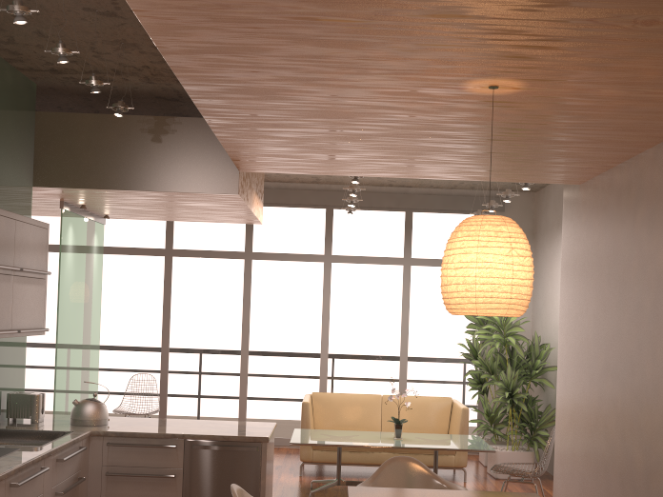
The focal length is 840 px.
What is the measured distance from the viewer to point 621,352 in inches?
208

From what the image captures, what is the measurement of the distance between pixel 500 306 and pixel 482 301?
80mm

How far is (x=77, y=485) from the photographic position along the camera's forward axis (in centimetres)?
518

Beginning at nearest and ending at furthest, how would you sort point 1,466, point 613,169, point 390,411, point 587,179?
1. point 1,466
2. point 613,169
3. point 587,179
4. point 390,411

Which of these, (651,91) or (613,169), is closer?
(651,91)

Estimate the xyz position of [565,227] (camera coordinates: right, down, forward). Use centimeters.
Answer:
(188, -17, 677)

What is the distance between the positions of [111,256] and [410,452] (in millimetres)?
4650

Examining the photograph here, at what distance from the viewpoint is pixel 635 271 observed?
16.8 ft

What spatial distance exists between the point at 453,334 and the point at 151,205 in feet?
16.0

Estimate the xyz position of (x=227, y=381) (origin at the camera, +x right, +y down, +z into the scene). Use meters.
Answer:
(-1.34, 1.70, 10.69)

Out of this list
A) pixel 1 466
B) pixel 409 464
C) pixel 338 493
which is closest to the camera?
pixel 1 466

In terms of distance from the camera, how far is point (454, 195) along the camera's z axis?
35.7 ft

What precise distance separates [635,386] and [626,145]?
1434 millimetres

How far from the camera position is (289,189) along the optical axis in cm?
1083

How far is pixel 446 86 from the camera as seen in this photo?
152 inches

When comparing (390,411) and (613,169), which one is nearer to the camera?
(613,169)

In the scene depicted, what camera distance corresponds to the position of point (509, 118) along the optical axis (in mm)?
4417

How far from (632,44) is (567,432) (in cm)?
393

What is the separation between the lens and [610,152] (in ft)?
17.0

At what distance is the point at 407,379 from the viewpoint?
10.7 meters

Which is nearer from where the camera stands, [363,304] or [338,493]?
[338,493]

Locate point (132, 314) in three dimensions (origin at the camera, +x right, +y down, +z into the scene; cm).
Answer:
(-254, 85, 1076)

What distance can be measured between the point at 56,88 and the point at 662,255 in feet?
15.0
